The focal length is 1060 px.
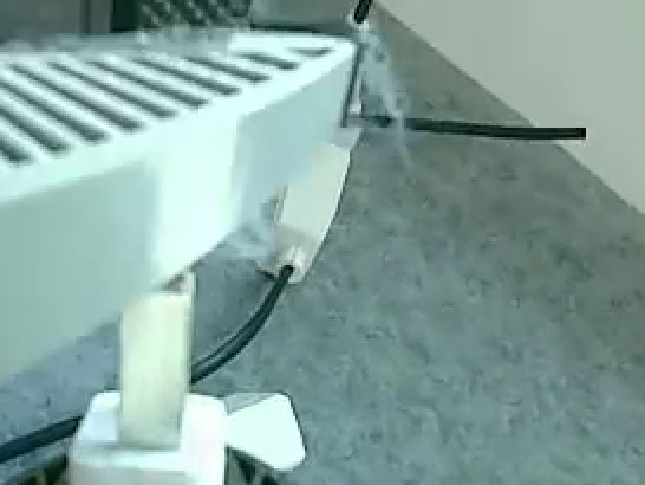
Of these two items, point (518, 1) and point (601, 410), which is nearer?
point (601, 410)

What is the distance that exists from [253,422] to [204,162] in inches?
8.46

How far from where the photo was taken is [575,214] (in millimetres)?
466

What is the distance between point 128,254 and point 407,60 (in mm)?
428

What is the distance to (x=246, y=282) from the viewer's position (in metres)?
0.363

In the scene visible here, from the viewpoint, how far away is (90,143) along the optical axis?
76mm

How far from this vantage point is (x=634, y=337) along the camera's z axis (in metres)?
0.430

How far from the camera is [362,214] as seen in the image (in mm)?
410

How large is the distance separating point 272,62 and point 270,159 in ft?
0.037

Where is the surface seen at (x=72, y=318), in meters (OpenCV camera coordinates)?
(-0.018, 0.005, 0.074)

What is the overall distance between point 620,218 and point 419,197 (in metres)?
0.103

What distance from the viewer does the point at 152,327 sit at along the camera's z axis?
0.350 ft

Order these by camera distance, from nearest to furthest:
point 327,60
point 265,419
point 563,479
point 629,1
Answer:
point 327,60 → point 265,419 → point 563,479 → point 629,1

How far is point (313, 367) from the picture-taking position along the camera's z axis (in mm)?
352

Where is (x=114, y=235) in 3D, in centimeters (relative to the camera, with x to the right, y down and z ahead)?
(-1.5, -0.1, 7.5)

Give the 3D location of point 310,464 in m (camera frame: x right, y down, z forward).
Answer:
(-0.004, 0.068, 0.326)

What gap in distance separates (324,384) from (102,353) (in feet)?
0.246

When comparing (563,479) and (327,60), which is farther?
(563,479)

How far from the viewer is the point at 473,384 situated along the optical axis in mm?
378

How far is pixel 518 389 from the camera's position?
38.6cm

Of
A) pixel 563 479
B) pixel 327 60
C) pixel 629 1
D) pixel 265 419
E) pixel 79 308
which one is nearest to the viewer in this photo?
pixel 79 308

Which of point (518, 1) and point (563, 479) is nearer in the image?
point (563, 479)
